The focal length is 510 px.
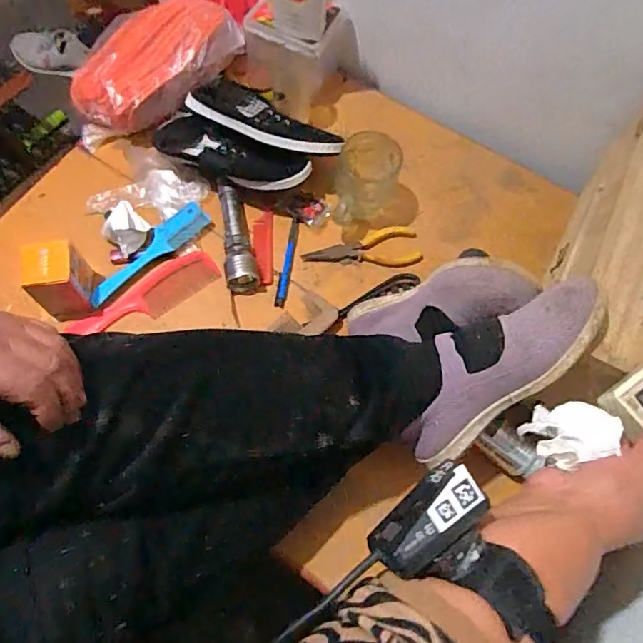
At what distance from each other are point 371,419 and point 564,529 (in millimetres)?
174

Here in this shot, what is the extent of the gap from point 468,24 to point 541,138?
18.9 cm

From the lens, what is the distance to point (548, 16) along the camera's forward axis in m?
0.62

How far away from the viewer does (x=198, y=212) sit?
0.67m

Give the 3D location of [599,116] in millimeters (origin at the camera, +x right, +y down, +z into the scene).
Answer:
(360, -267, 687)

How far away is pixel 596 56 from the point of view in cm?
63.5

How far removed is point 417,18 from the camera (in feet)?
2.29

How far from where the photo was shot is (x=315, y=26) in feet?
2.20

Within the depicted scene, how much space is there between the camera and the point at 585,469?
34.7 cm

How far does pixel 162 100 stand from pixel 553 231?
0.57 meters

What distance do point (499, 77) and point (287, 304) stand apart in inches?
16.99

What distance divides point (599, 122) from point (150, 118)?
0.60m

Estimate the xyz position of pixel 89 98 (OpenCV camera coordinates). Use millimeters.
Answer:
(-324, -309, 698)

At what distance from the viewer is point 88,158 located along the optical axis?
71.7cm

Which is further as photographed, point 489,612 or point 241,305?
point 241,305

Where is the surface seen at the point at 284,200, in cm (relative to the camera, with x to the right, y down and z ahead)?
(-5.2, -16.3, 69.0)

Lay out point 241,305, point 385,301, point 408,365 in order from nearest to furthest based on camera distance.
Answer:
point 408,365
point 385,301
point 241,305

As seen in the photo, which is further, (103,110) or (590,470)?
(103,110)

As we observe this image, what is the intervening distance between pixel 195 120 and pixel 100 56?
0.506ft

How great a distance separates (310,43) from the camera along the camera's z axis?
27.29 inches

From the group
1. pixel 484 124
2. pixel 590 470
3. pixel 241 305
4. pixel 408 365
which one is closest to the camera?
pixel 590 470

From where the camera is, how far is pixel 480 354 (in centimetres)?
44.9

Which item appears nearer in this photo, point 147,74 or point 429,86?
point 147,74
